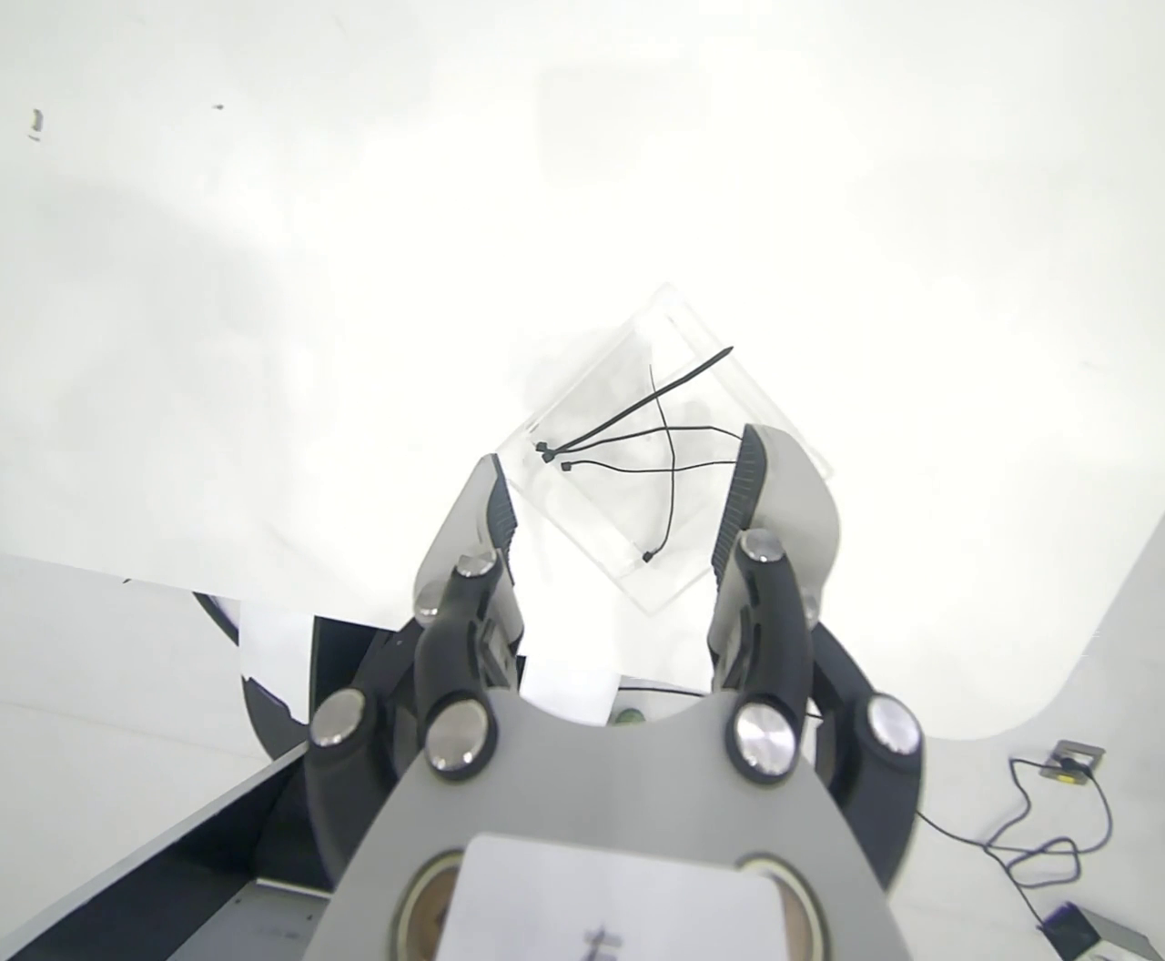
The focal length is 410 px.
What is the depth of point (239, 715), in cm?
108.6
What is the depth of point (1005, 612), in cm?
20.6
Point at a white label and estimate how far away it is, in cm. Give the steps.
Location: (523, 899)
Opposite edges: (453, 897), (779, 897)
Span in the image = 779 - 453 = 326 px
Real span ~ 3.4 cm
Depth = focal length * real span / span in the image = 410 * 3.4 / 326 = 4.3 cm
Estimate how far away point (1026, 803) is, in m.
1.063
